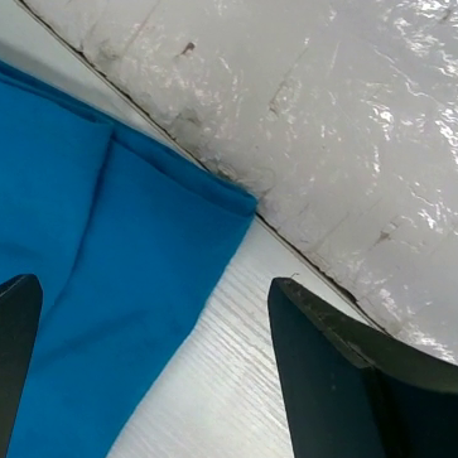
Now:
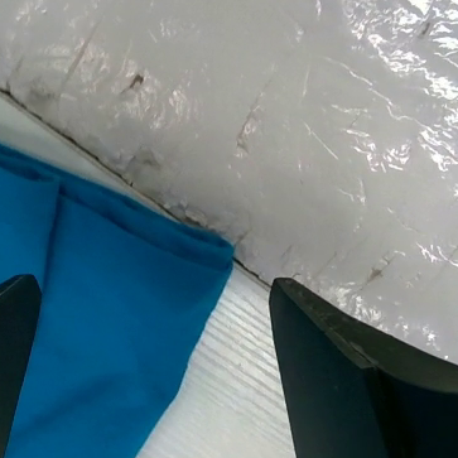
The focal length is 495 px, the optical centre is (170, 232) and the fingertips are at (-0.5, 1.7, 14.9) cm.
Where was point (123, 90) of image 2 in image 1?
[176, 55]
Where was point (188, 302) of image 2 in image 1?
[212, 244]
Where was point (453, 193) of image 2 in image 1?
out of view
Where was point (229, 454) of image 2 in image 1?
[234, 400]
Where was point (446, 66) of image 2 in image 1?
out of view
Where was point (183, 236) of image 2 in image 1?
[214, 184]
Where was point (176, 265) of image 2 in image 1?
[205, 210]
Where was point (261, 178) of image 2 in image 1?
[287, 140]
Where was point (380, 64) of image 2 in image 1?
[402, 45]
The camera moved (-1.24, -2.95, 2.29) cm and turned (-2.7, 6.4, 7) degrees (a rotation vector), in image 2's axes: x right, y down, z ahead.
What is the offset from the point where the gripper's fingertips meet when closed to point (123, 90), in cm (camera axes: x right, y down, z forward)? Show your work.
In image 1: (176, 55)
Lens distortion: small
Without the rotation = (176, 55) rotated by (2.7, -6.4, -7) degrees = (97, 31)
Parallax in y = 31 − 90 = -59 px
Pixels from centre = 31 − 232 = -201 px
Depth = (focal length × move down − pixels from centre × move ahead) / parallax = (495 × (-2.95) − (-201) × 2.29) / (-59) = (-1460.25 − (-460.29)) / (-59) = -999.96 / (-59) = 16.9 cm
Right of the camera = (x − centre x) × depth / focal length = (123 − 170) × 16.9 / 495 = -1.6 cm
Down from the camera = (y − centre y) × depth / focal length = (90 − 232) × 16.9 / 495 = -4.8 cm
From the fingertips = (right, down, depth) − fingertips = (-1.6, -4.8, 16.9) − (-0.5, 1.7, 14.9) = (-1.1, -6.5, 2.0) cm
Would closing now pinch that exact spot? no
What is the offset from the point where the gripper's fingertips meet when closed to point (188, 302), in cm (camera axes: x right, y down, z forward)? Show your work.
In image 1: (212, 244)
Lens distortion: small
Without the rotation = (212, 244) rotated by (2.7, -6.4, -7) degrees = (156, 219)
Parallax in y = 219 − 302 = -83 px
Pixels from centre = 219 − 232 = -13 px
Depth = (focal length × move down − pixels from centre × move ahead) / parallax = (495 × (-2.95) − (-13) × 2.29) / (-83) = (-1460.25 − (-29.77)) / (-83) = -1430.48 / (-83) = 17.2 cm
Right of the camera = (x − centre x) × depth / focal length = (188 − 170) × 17.2 / 495 = 0.6 cm
Down from the camera = (y − centre y) × depth / focal length = (302 − 232) × 17.2 / 495 = 2.4 cm
From the fingertips = (right, down, depth) − fingertips = (0.6, 2.4, 17.2) − (-0.5, 1.7, 14.9) = (1.1, 0.7, 2.3) cm
Would closing now pinch that exact spot? no
